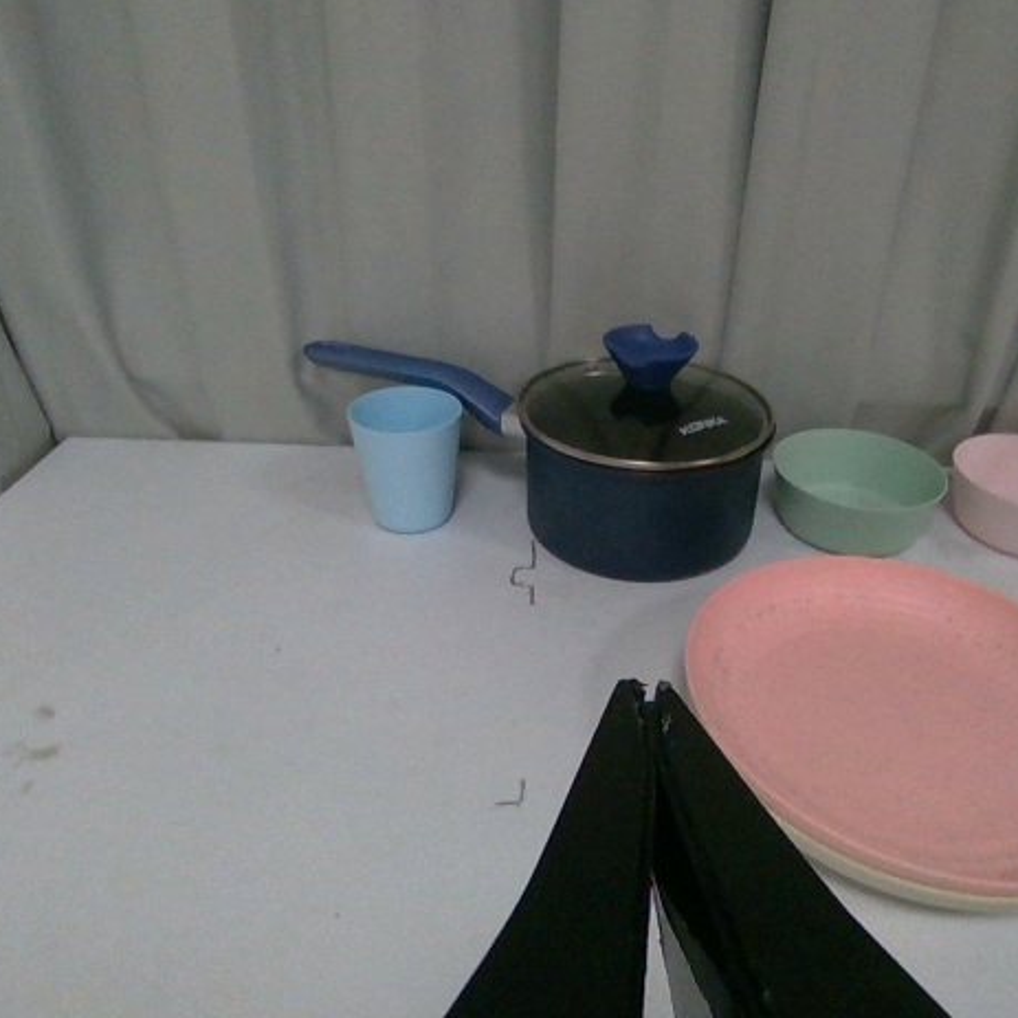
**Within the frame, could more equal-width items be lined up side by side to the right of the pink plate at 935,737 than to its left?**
no

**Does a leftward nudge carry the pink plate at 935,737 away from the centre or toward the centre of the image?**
toward the centre

